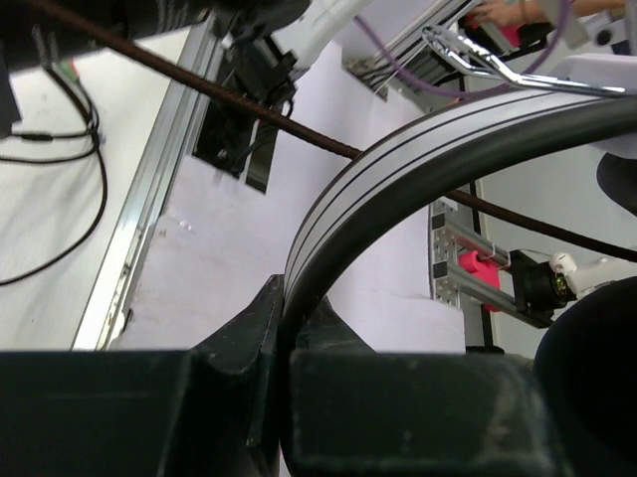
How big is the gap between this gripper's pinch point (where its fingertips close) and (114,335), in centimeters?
30.4

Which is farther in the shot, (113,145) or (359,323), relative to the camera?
(359,323)

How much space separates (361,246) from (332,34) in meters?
0.404

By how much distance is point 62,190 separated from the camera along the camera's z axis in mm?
386

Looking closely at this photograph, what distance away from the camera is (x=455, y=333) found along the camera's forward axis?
74.3cm

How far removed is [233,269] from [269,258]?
0.187ft

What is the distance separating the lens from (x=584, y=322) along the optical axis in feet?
0.517

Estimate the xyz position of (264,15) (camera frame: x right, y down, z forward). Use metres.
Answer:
(-0.028, -0.138, 0.235)

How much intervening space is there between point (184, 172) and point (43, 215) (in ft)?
0.521

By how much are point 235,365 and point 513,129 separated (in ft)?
0.219

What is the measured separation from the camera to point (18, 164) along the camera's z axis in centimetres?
36.8

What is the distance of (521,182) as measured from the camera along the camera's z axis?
241.8 cm

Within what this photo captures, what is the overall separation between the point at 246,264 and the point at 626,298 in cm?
40.1

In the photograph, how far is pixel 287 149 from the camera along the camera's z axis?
604 mm

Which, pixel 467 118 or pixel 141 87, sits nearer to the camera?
pixel 467 118

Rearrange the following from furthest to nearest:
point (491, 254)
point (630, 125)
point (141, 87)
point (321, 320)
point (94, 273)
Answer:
point (491, 254)
point (141, 87)
point (94, 273)
point (321, 320)
point (630, 125)

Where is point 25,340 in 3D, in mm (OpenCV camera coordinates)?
(-246, 85, 333)

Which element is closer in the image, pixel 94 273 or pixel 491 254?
pixel 94 273

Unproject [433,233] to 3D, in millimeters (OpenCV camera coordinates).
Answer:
(249, -19, 794)

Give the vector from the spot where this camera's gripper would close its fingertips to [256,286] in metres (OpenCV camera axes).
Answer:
(-0.064, 0.039, 0.345)

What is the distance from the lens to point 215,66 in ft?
1.786

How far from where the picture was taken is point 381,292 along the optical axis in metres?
0.645

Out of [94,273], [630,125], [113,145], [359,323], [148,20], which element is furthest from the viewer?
[359,323]

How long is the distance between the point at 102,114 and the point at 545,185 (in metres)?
2.433

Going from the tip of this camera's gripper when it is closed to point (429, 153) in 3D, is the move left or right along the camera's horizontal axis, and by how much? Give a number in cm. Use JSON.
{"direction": "right", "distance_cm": 3.0}

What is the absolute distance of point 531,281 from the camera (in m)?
0.866

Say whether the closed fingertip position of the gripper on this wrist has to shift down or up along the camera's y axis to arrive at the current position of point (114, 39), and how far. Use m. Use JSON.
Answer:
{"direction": "up", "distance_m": 0.108}
